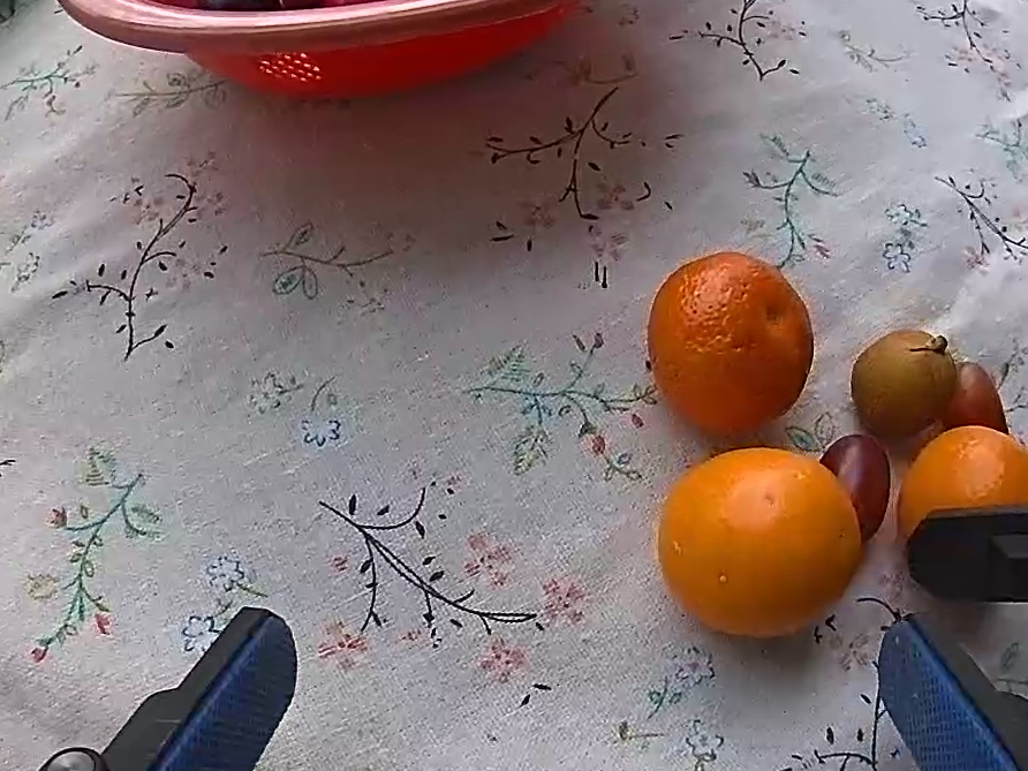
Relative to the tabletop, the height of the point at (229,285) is 0 cm.
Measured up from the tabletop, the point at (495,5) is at 6 cm.
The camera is 15 cm above the tabletop.
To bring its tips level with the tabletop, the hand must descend 2 cm.
